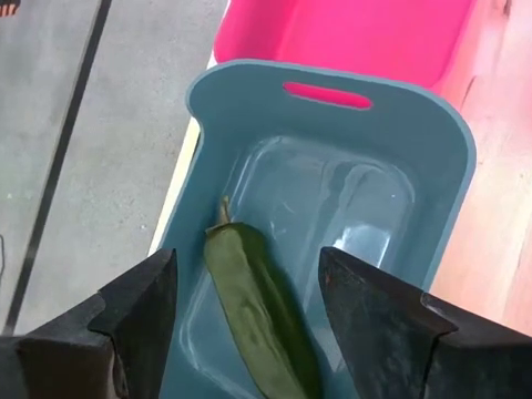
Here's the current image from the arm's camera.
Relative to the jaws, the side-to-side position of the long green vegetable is 0.015 m right.
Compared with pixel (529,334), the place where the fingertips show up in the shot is higher.
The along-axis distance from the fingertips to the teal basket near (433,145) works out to 0.066 m.
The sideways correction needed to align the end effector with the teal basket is 0.090 m right.
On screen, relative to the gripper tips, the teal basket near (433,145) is higher.
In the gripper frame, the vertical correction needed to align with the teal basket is 0.024 m up.
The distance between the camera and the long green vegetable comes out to 0.210 m.
